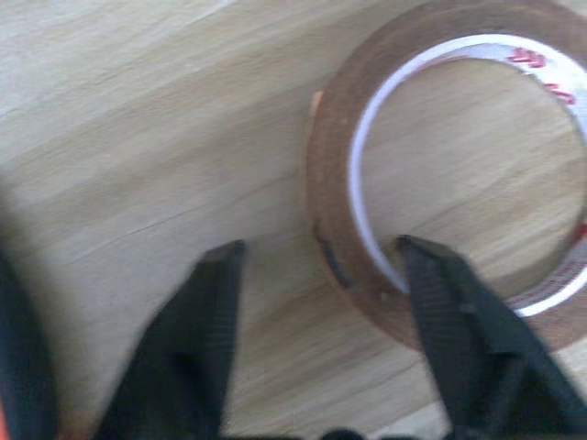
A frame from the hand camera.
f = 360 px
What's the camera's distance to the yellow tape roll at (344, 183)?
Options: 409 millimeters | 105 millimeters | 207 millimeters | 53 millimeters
105 millimeters
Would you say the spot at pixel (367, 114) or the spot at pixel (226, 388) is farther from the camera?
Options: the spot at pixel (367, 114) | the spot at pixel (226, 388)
the spot at pixel (367, 114)
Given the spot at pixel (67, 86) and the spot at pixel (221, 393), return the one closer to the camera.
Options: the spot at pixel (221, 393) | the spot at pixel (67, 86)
the spot at pixel (221, 393)
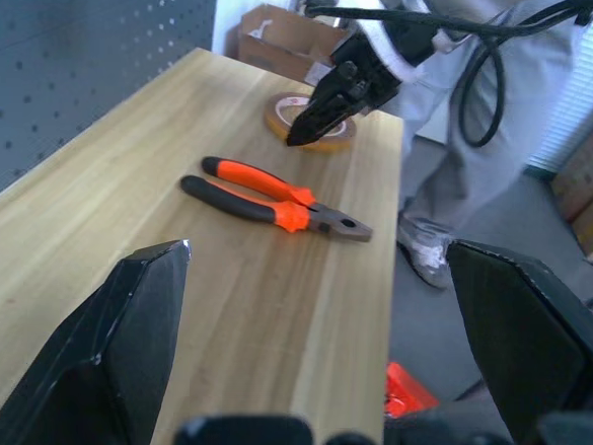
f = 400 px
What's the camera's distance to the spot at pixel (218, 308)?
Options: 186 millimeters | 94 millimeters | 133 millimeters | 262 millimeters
262 millimeters
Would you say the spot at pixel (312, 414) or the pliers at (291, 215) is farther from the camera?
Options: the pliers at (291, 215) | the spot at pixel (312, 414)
the pliers at (291, 215)
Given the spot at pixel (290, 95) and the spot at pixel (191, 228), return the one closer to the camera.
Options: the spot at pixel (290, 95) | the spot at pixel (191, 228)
the spot at pixel (191, 228)
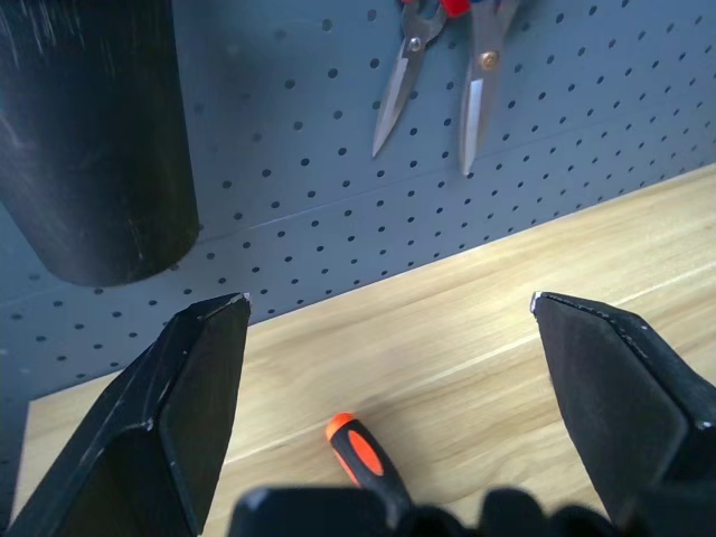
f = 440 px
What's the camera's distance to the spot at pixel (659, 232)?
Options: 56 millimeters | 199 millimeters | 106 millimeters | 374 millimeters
374 millimeters
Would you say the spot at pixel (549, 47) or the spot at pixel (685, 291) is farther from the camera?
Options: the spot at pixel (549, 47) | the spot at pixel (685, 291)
the spot at pixel (685, 291)
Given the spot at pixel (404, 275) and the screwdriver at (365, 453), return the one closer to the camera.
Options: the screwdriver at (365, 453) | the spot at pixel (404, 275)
the screwdriver at (365, 453)
